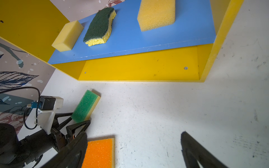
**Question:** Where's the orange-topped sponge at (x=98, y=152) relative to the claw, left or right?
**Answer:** left

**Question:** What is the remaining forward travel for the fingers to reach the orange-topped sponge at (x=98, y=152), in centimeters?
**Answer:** 9.1

